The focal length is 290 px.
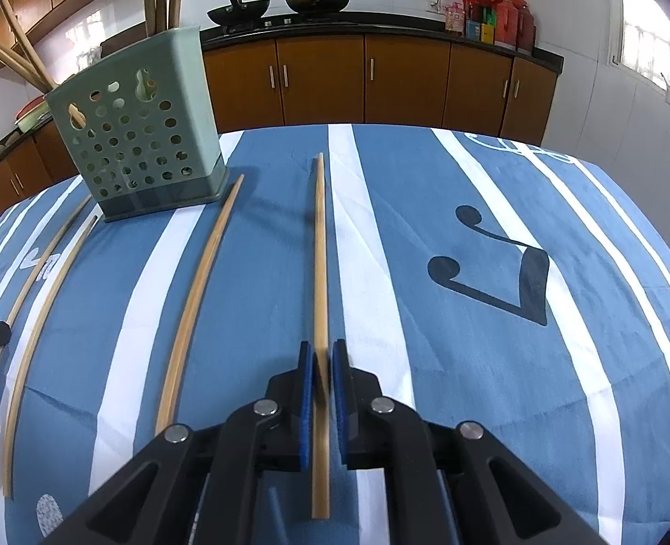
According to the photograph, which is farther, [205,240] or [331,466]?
[205,240]

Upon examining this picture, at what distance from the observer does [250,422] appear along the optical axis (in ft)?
0.226

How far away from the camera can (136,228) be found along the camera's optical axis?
20.1 cm

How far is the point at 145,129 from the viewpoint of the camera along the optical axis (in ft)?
0.518

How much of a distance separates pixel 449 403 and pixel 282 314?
0.093m

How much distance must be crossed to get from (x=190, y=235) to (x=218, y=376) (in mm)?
113

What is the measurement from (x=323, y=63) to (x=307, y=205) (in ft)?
3.922

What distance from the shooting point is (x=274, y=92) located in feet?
3.626

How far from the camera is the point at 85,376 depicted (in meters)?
0.113

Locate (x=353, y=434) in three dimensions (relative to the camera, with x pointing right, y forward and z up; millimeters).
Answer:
(6, 71, -44)

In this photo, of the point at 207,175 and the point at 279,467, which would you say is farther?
the point at 207,175

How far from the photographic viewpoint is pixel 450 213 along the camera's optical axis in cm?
20.5

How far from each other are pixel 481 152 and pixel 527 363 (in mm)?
266

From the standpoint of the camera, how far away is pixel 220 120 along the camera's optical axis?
3.791ft

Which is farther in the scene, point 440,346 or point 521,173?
point 521,173

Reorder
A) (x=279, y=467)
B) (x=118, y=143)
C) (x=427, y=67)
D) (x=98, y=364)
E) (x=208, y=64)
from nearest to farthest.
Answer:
(x=279, y=467), (x=98, y=364), (x=118, y=143), (x=208, y=64), (x=427, y=67)

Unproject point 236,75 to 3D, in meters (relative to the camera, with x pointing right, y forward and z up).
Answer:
(-0.423, 1.006, 0.877)

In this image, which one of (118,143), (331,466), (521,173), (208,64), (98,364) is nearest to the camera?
(331,466)

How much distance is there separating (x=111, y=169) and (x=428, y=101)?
1436 millimetres

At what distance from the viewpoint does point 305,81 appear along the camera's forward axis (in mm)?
1086

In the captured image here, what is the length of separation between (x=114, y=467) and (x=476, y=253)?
24.5 centimetres

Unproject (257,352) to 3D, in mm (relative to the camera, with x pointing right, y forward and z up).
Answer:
(-37, 132, -38)

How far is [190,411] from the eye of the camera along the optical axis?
11.0 cm
